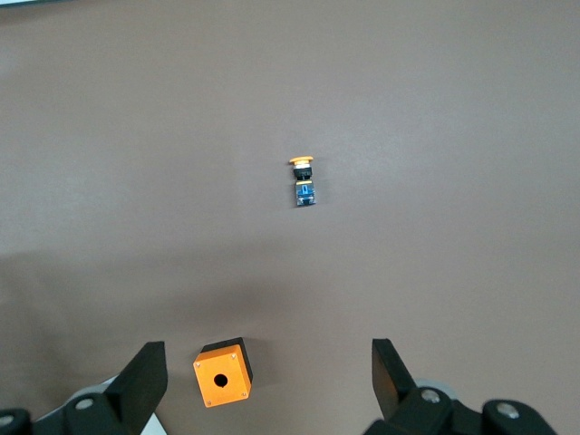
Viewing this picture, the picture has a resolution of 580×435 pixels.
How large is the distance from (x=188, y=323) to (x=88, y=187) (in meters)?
0.291

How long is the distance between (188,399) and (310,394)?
0.711 feet

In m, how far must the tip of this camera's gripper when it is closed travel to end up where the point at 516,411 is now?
0.100

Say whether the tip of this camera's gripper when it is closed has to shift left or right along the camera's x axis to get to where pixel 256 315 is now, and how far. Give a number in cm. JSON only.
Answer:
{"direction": "left", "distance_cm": 5.0}

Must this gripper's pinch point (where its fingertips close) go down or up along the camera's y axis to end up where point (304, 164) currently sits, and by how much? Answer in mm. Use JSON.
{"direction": "up", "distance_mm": 146}

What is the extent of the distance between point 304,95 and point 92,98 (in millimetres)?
356

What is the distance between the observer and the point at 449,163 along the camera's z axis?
580mm

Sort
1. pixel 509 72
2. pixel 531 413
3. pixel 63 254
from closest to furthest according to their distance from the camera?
pixel 531 413 < pixel 509 72 < pixel 63 254

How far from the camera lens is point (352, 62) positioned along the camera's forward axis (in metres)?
0.570

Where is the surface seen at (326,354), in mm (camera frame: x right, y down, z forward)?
(60, 237, 610)

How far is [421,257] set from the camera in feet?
1.946

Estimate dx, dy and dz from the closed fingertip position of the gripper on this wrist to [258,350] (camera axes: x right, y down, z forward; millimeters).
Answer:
(-48, 170, 448)

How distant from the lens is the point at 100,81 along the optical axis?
0.581 m

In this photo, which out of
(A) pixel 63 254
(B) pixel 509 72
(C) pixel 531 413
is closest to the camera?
(C) pixel 531 413

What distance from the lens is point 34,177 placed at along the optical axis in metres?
0.596

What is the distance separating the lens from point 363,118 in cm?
57.7

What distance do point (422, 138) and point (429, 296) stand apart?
268mm

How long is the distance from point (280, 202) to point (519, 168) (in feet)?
1.319

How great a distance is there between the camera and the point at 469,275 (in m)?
0.594

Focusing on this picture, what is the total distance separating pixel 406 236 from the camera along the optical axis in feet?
1.938

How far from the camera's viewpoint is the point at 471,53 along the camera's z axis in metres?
0.565

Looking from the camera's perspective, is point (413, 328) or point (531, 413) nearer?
point (531, 413)

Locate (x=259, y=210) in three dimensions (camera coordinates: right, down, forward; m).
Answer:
(-0.055, -0.014, 0.593)

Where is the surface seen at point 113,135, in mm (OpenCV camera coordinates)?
(-301, -141, 588)

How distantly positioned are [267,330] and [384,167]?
34.2 cm

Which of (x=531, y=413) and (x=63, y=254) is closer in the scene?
(x=531, y=413)
